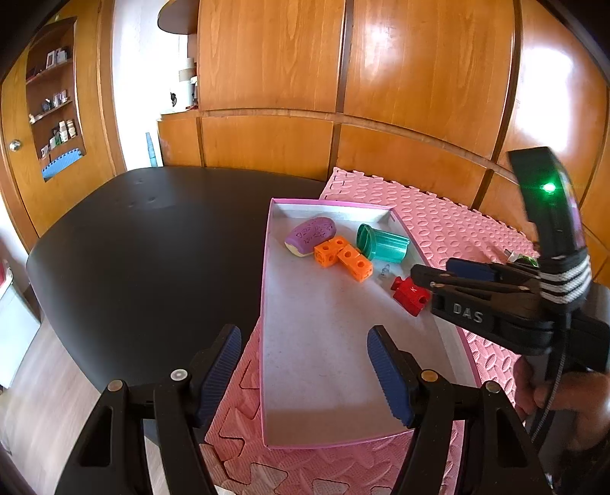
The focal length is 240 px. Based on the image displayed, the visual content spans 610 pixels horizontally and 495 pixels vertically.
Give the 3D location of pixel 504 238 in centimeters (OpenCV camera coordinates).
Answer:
(46.0, -6.4, 38.8)

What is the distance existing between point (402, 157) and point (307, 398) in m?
0.503

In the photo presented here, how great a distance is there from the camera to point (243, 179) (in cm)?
51.7

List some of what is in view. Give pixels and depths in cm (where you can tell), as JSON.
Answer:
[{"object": "black table", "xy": [133, 248], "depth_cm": 32.5}, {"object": "shallow pink-rimmed box", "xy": [267, 289]}]

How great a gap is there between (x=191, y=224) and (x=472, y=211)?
2.011 feet

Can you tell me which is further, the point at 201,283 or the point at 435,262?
the point at 435,262

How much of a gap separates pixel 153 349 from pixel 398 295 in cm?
27.1

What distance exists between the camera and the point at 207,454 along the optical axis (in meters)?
0.122

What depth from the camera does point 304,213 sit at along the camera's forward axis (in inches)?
12.93

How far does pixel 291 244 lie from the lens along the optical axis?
0.871 ft

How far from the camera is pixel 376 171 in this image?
0.496 m

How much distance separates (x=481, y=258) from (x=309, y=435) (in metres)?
0.383

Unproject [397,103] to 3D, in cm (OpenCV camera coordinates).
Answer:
(19.6, -33.9, 37.4)

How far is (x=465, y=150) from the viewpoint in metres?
0.386

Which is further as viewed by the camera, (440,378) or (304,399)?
(304,399)

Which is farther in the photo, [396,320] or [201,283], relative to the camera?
[201,283]

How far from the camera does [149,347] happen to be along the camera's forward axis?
20.4 centimetres

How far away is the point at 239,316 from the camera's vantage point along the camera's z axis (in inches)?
9.47
